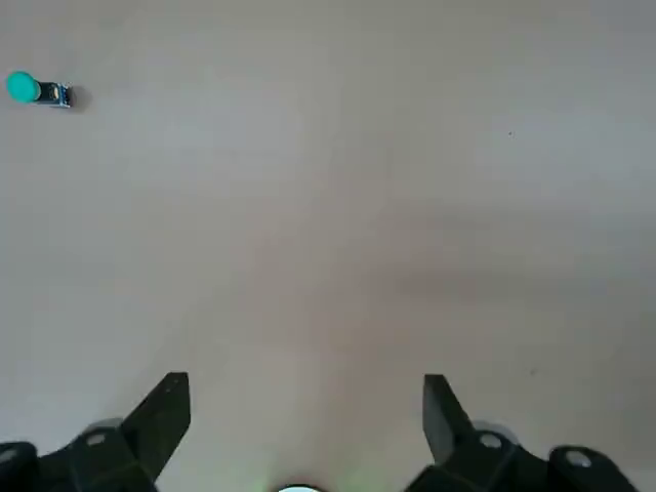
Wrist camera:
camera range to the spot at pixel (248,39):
572 mm
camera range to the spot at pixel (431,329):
652 mm
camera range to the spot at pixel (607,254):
618 mm
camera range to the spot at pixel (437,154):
596 mm
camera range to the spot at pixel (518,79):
571 mm
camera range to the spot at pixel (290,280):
641 mm
